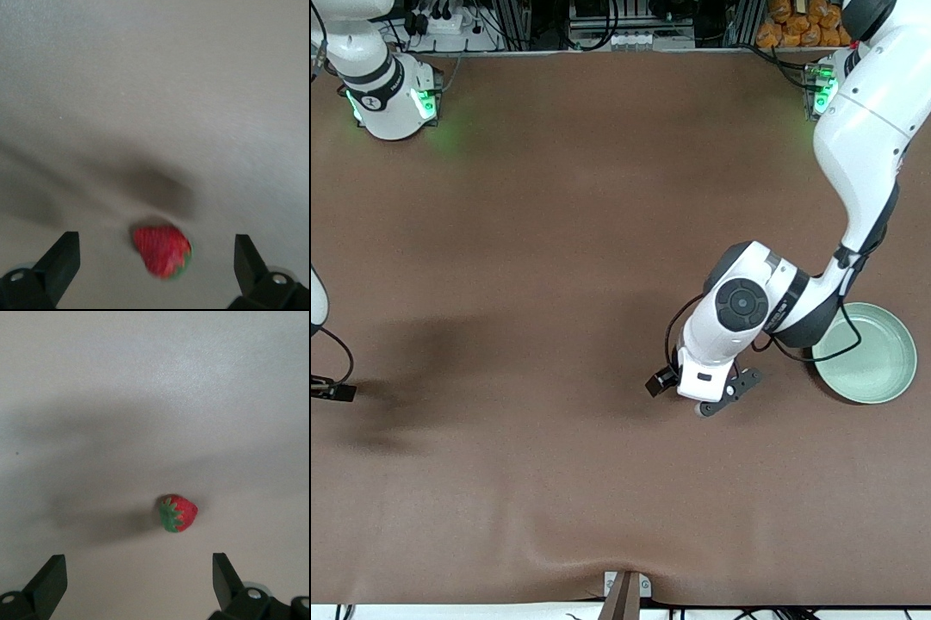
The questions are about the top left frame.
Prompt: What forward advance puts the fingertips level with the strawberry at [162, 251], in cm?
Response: 0.8cm.

